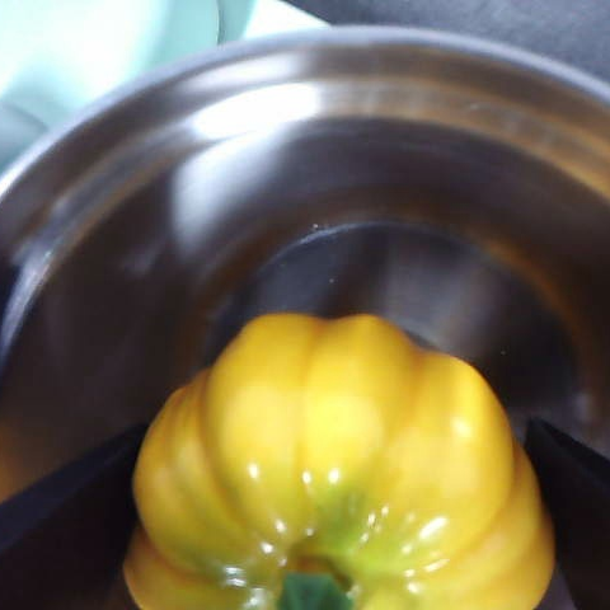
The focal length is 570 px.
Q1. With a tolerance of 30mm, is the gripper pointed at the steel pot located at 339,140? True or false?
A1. False.

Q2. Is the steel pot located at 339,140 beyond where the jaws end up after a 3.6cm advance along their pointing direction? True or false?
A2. False.

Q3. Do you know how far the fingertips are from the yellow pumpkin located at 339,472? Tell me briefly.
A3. The Euclidean distance from the gripper fingertips to the yellow pumpkin located at 339,472 is 3.8cm.

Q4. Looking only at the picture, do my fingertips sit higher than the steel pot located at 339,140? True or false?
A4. False.

